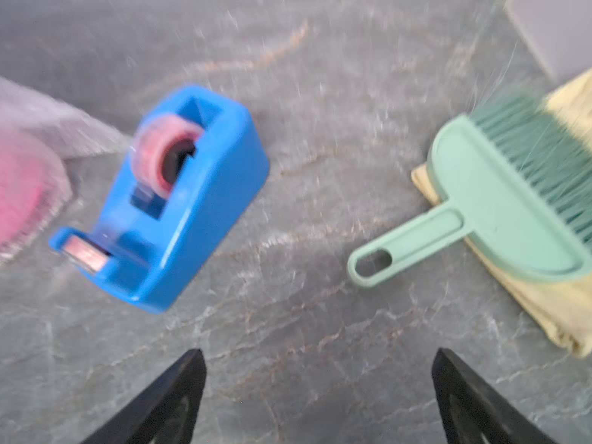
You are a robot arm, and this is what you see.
**How far is the teal brush from the end of the gripper fingers? Measure in cm.**
roughly 17.3 centimeters

**How far must the jaws travel forward to reach the level of the blue tape dispenser? Measure in cm.**
roughly 6.6 centimeters

**Is the beige cloth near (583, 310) less than 8 centimeters away from the gripper tips or not? Write 1 for yes and 0 for no.**
0

**how much do we translate the arm in the plane at right angles to the fingers to target the blue tape dispenser
Measure in cm.**
6.4 centimeters left, 5.0 centimeters up

